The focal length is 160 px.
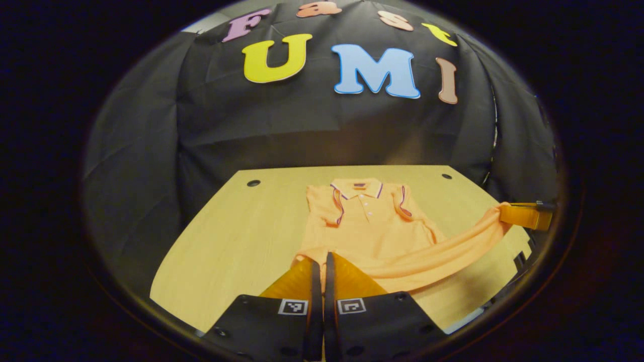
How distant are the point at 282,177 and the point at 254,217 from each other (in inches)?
11.16

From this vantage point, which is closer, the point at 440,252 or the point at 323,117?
the point at 440,252

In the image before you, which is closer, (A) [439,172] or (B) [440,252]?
(B) [440,252]

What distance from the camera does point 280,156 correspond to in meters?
0.747

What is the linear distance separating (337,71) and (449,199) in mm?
738

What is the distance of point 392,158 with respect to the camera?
749 millimetres

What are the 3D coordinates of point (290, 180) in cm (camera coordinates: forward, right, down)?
(64.8, -13.0, -2.3)

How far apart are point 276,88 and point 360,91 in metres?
0.366

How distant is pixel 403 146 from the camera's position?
710mm

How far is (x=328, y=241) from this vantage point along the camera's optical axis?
0.349 meters

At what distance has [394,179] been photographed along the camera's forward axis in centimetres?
62.2

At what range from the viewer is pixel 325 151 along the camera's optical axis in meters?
0.731

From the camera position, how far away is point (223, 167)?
0.766 m

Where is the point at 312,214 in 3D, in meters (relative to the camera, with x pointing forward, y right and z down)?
(0.431, -0.026, 0.093)

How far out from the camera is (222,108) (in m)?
0.591

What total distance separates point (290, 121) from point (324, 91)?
217 millimetres

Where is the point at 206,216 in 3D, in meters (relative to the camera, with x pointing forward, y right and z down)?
(0.412, -0.375, 0.117)

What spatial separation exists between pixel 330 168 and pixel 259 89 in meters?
0.548

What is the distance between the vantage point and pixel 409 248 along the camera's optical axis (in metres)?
0.297

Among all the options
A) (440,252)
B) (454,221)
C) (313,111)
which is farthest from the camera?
(313,111)

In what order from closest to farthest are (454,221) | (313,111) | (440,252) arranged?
(440,252) < (454,221) < (313,111)

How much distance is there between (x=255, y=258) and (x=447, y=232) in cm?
48.7

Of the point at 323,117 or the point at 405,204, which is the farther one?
the point at 323,117
